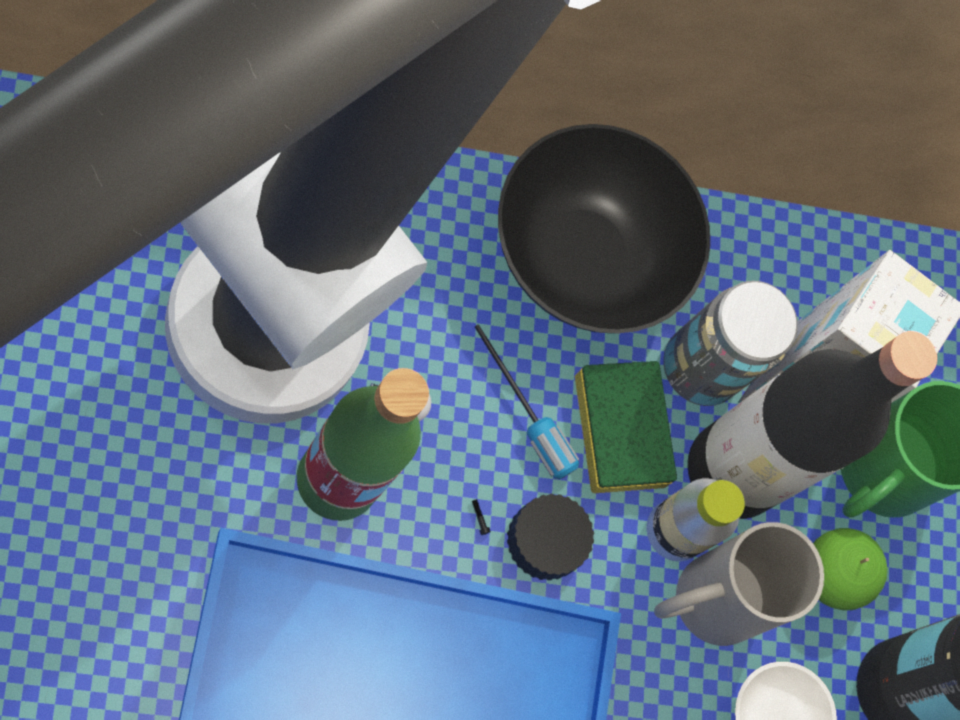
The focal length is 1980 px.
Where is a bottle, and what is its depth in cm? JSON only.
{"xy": [363, 446], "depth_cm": 123.8}
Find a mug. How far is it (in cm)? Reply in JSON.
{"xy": [762, 577], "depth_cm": 143.7}
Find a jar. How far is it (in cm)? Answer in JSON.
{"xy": [730, 343], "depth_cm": 137.0}
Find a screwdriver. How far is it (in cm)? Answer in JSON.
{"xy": [541, 429], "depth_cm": 142.2}
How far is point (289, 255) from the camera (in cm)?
118.2
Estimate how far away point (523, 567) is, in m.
1.406
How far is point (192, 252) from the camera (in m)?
1.386
